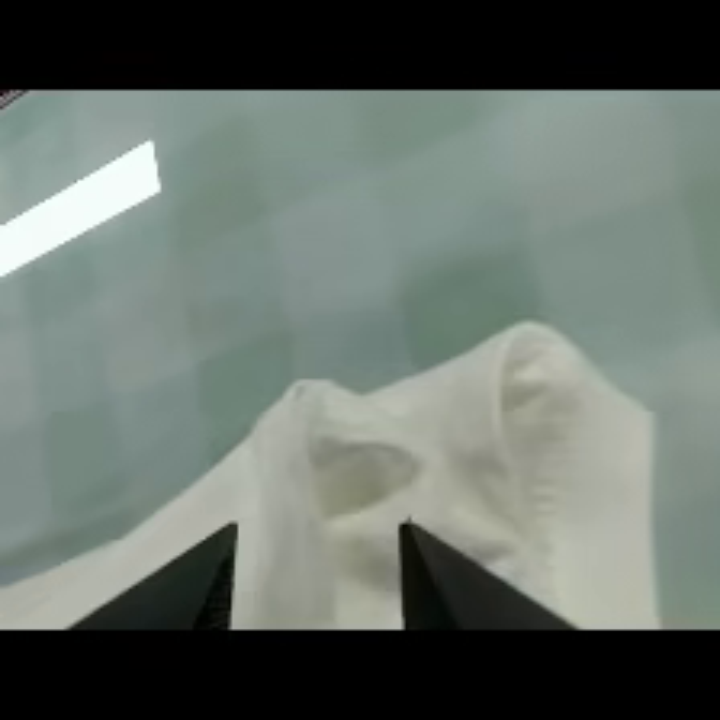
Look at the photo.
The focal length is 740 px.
The z-distance from the camera to the point at (x=647, y=236) is 18.4 centimeters.
The estimated depth of the point at (x=98, y=528) from the camera is 27.1 centimeters.
The camera depth at the point at (x=480, y=210) is 20.4 centimeters.
The segment joining the point at (x=718, y=522) and the point at (x=98, y=528) has a length of 20.0 centimeters.
The camera is separated from the point at (x=245, y=345) by 24.1 centimeters.
